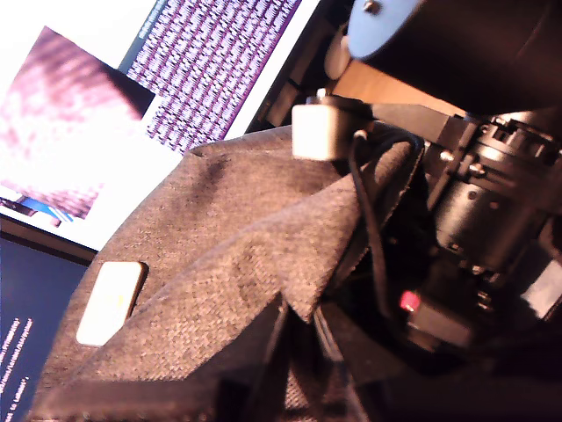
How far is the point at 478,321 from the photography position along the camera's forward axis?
0.158m

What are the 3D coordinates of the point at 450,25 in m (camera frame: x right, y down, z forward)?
(0.051, -0.059, 0.123)

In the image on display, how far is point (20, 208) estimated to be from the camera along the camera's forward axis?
18.23 inches

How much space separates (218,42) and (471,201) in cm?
42.9

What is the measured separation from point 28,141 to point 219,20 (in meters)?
0.266

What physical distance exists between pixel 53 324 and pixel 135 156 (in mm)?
221

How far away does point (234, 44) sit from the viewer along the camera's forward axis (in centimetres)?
51.2

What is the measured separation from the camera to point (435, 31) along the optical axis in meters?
0.125

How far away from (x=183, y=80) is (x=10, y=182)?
230mm

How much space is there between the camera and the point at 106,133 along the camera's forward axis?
1.573ft

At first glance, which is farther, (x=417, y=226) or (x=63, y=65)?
(x=63, y=65)

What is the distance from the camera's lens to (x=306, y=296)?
4.64 inches

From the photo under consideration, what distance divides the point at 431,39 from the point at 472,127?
0.184 feet

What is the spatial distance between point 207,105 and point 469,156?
1.351 feet

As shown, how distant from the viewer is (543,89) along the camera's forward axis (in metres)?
0.138

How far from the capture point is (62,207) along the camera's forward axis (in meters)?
0.482

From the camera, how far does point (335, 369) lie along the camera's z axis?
90 mm

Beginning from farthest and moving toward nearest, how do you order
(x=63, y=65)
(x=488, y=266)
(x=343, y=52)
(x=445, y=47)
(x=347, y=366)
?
(x=343, y=52)
(x=63, y=65)
(x=488, y=266)
(x=445, y=47)
(x=347, y=366)

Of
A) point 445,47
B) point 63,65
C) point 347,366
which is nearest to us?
point 347,366

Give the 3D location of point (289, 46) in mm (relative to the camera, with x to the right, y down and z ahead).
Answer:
(3, -231, 543)

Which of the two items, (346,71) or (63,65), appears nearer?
(63,65)

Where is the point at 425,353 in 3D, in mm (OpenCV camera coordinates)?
(61, 61, 177)
